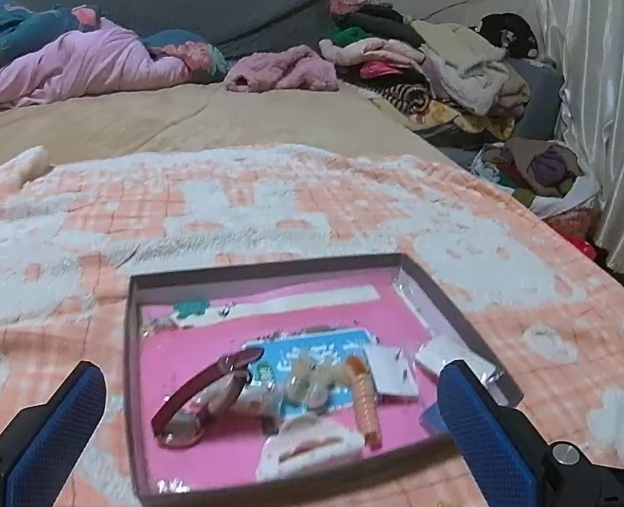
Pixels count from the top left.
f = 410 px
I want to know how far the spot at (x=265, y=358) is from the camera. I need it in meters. From the lens, the spot at (x=265, y=358) is about 0.35 m away.
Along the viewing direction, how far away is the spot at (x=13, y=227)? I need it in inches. Looking through the camera, the spot at (x=13, y=227) is about 18 in away.
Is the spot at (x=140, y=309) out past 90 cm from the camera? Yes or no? no
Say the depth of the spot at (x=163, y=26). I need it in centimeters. Along the camera's viewing axis, the spot at (x=163, y=26) is 163 cm out.
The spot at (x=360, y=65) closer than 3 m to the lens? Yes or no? yes
